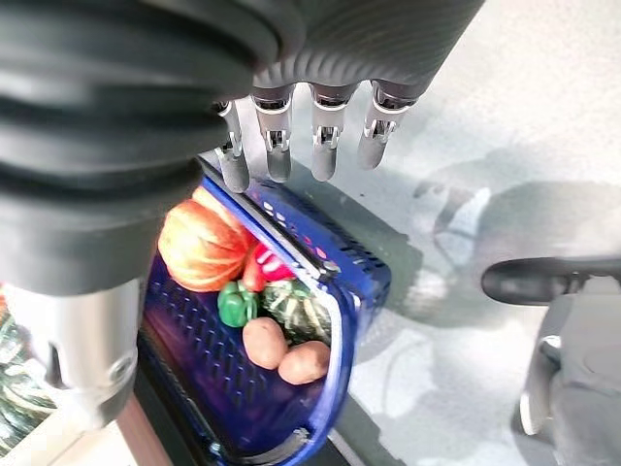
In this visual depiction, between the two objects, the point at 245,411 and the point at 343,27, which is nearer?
the point at 343,27

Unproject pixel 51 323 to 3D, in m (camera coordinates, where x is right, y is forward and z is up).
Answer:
(-0.049, 0.061, -0.015)

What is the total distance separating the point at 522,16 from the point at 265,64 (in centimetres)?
64.2

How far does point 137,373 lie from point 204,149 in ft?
1.58

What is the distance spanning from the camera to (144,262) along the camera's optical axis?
0.220 ft

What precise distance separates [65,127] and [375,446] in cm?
86.1

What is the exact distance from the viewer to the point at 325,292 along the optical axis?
1.006ft

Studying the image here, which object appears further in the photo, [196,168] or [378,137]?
[378,137]

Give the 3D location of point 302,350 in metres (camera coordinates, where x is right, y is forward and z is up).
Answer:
(0.006, 0.524, -0.175)

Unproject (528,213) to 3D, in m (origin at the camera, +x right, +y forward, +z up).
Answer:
(0.388, 0.526, 0.059)

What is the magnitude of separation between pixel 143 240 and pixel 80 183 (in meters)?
0.02

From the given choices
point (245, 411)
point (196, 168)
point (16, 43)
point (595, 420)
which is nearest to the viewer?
point (16, 43)

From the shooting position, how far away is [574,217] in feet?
1.62

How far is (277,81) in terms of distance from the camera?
0.10 metres

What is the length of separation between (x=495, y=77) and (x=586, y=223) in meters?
0.28

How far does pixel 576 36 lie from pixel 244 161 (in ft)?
1.98

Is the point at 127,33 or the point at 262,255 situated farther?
the point at 262,255

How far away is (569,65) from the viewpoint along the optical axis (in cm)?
47.0

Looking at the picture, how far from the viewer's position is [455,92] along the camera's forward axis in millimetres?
549

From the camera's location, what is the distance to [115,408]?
0.09 m

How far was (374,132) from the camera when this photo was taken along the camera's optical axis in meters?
0.16

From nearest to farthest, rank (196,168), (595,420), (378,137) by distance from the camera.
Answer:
1. (196,168)
2. (378,137)
3. (595,420)

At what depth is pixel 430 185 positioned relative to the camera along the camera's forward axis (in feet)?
1.95
